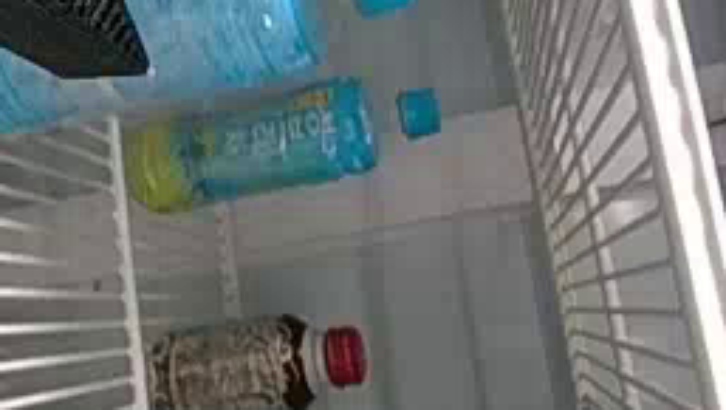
Input: Give the pixel coordinates of the red-capped bottle.
Output: 227,371
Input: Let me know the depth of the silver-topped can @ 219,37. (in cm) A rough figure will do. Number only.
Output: not in view
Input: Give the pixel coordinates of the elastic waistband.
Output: elastic waistband not found
